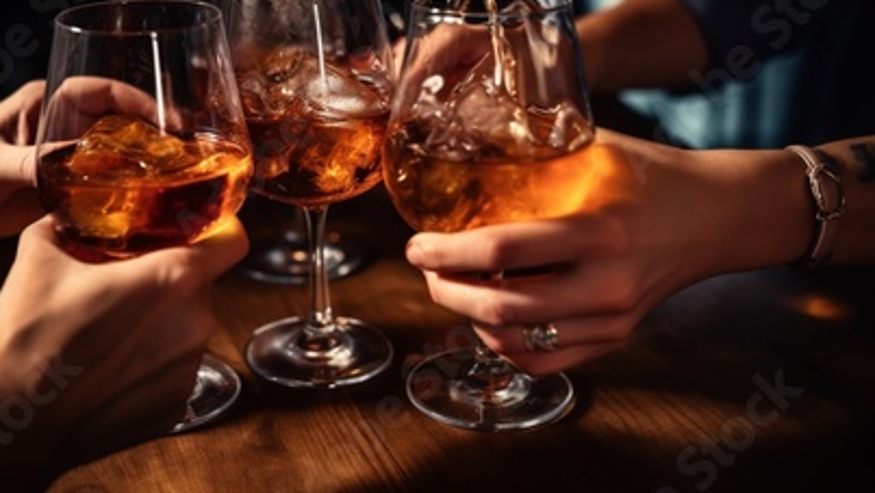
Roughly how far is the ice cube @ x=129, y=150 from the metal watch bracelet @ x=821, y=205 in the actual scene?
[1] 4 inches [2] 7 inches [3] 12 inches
[3] 12 inches
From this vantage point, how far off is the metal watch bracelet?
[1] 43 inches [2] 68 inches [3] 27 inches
[3] 27 inches
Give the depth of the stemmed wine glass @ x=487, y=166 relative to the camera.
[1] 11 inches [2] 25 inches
[2] 25 inches
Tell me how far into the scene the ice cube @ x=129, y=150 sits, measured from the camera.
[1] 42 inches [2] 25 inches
[2] 25 inches
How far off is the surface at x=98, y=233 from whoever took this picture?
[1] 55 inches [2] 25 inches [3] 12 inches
[2] 25 inches
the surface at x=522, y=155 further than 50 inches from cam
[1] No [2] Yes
[1] No
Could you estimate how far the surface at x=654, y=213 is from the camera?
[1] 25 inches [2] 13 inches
[1] 25 inches
